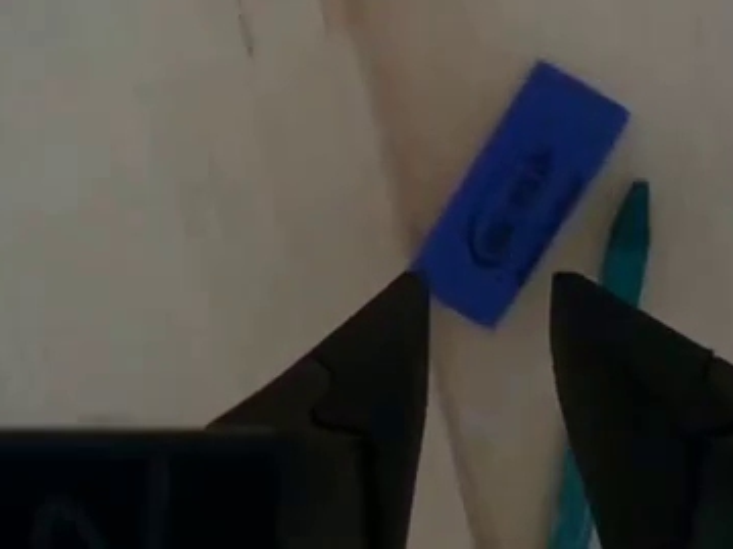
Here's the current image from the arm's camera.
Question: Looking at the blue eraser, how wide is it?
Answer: 2.1 cm.

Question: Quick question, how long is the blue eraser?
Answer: 5.1 cm.

